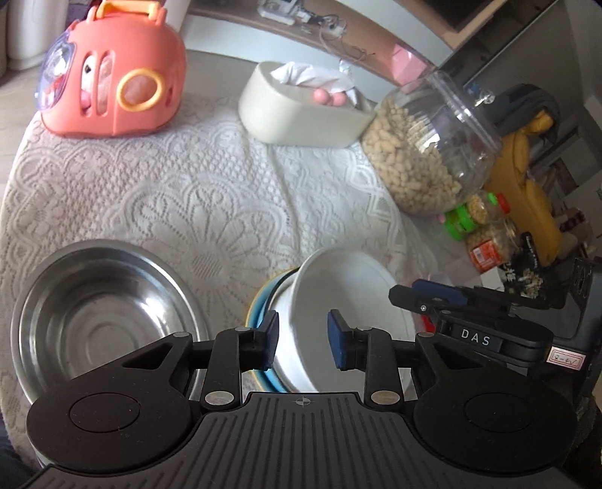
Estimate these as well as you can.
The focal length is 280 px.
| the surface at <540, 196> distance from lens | 1.156 metres. |
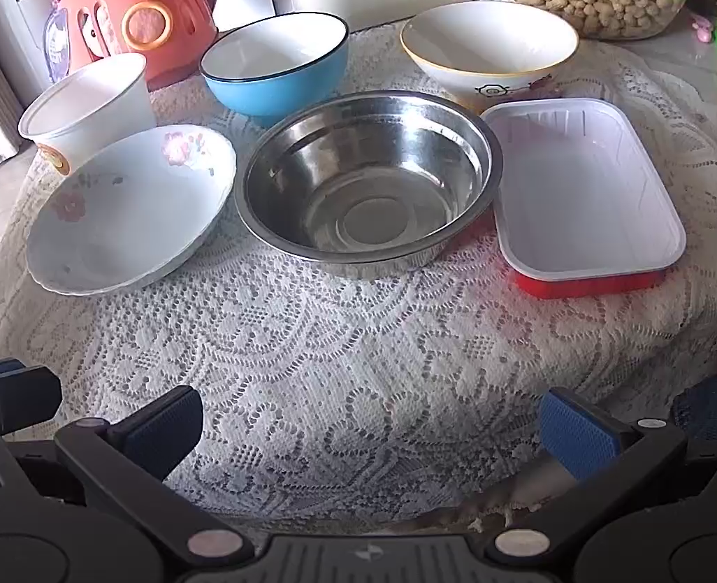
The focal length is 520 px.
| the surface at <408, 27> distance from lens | 0.424 metres. |
